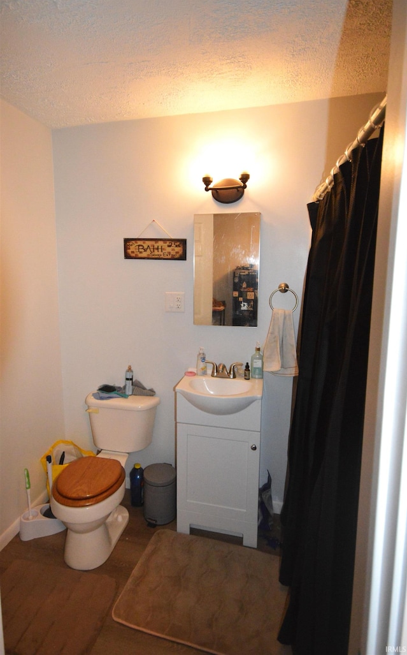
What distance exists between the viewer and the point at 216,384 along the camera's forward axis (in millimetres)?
1975

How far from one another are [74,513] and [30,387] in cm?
82

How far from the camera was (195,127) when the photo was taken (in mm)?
1910

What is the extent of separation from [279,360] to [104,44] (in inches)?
67.1

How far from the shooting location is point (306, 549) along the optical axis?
3.53ft

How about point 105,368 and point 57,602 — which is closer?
point 57,602

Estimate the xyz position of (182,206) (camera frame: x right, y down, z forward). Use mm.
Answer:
(-132, -762, 1994)

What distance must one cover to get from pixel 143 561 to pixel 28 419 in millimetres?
1065

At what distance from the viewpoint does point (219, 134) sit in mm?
1890

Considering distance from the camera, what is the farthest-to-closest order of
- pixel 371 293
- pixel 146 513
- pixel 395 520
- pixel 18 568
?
pixel 146 513
pixel 18 568
pixel 371 293
pixel 395 520

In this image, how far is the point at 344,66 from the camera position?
4.72ft

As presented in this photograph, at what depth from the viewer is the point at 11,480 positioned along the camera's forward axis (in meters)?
1.84

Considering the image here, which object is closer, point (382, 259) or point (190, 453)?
point (382, 259)

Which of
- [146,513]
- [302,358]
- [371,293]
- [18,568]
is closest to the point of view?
[371,293]

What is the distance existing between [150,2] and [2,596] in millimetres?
2655

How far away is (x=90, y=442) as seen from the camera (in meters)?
2.35

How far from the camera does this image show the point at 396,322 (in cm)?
48

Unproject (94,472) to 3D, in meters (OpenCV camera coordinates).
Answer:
(-0.61, 0.81, 1.77)

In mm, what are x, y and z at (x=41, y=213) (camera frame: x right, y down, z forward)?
(-1037, -727, 2032)

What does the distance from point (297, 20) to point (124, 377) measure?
2046mm

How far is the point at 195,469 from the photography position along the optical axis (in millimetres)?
1860

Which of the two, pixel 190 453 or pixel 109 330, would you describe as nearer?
pixel 190 453

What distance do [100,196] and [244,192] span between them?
0.95m
